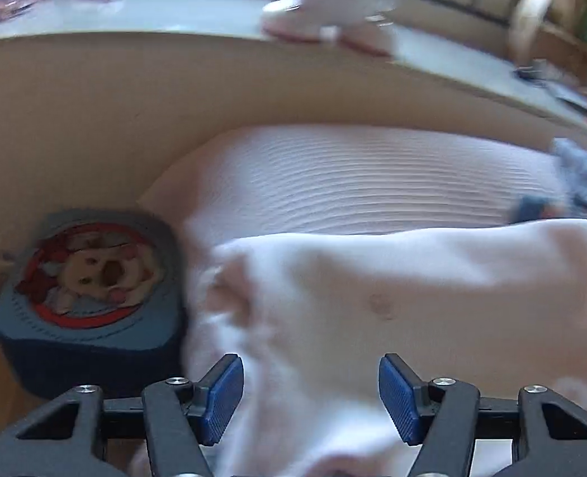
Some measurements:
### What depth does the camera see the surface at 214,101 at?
51.9 centimeters

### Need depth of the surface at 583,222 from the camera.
27.0 centimeters

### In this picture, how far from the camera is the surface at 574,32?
78.7 centimeters

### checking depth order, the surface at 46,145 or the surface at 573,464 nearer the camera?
the surface at 573,464

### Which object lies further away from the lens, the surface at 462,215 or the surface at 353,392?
the surface at 462,215

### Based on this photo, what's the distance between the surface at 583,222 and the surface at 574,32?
87.5 centimeters

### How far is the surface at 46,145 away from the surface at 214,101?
25.8 centimeters

